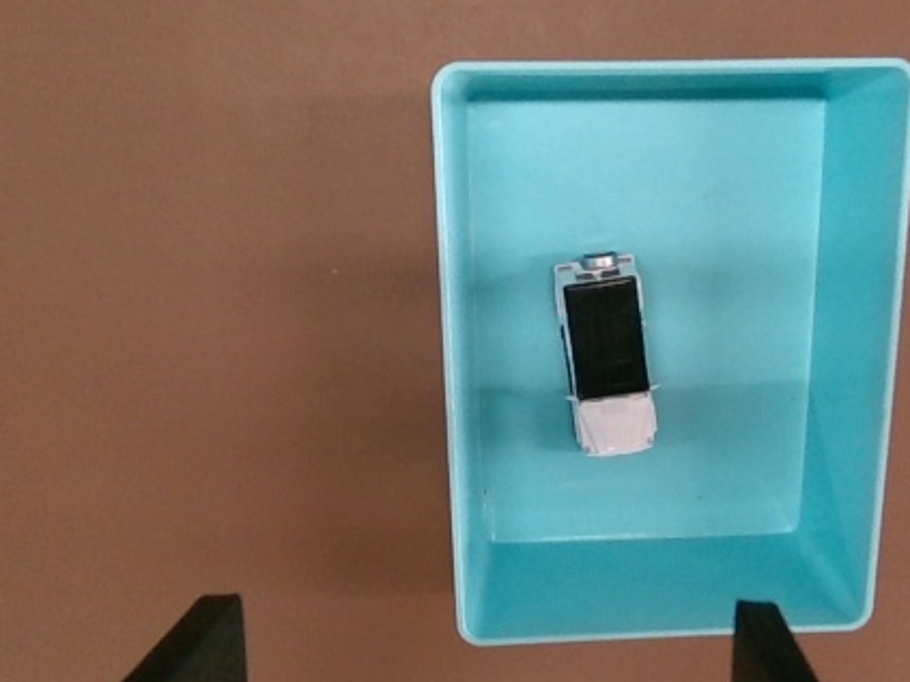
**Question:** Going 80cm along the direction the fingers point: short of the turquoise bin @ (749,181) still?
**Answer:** no

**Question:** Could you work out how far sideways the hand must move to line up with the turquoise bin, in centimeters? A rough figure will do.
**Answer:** right: 14cm

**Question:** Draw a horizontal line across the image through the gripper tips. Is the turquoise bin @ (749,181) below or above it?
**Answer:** above

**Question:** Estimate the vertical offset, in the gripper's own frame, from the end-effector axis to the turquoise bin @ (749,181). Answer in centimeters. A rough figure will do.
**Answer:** up: 10cm

